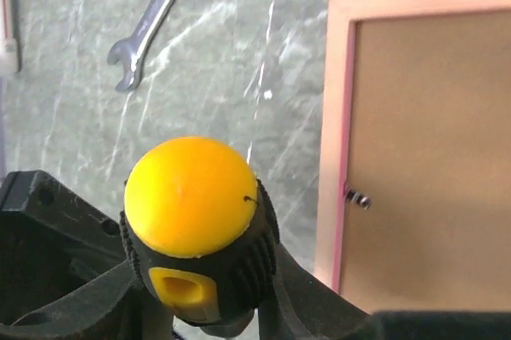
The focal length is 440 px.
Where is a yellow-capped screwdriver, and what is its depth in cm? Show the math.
Location: (200, 238)
Endpoints: (152, 294), (250, 170)
Size in the image = √((250 − 152)² + (294 − 170)²) = 158 px
Real size ≈ 3.2 cm
Depth = focal length × real size ÷ size in the image = 440 × 3.2 ÷ 158 = 8.9 cm
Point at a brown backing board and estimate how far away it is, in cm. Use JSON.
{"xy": [491, 115], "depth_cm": 20.8}
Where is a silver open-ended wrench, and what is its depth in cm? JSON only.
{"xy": [129, 50], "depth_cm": 40.8}
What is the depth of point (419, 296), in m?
0.248
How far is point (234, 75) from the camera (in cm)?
33.2
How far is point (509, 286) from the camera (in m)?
0.214
